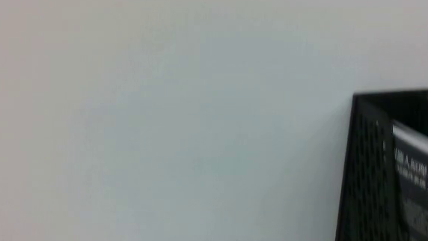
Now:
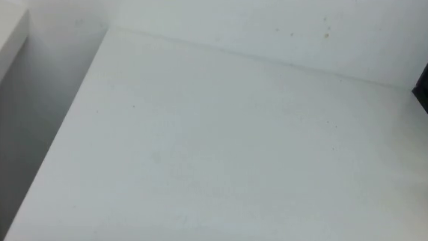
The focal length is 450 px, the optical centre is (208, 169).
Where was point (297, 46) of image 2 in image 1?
out of view
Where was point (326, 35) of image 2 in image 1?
out of view
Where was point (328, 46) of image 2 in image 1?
out of view
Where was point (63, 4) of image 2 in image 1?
out of view
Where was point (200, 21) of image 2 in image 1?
out of view
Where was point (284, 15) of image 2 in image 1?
out of view
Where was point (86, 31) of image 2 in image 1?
out of view
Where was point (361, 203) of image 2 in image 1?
out of view
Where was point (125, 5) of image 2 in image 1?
out of view
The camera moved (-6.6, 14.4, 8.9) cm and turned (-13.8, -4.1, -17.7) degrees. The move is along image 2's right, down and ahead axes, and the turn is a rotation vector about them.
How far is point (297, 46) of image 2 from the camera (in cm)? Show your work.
In image 1: out of view, so can't triangulate
Estimated depth ~ 57.9 cm
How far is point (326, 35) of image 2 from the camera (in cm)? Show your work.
In image 1: out of view, so can't triangulate
Estimated depth ~ 56.9 cm
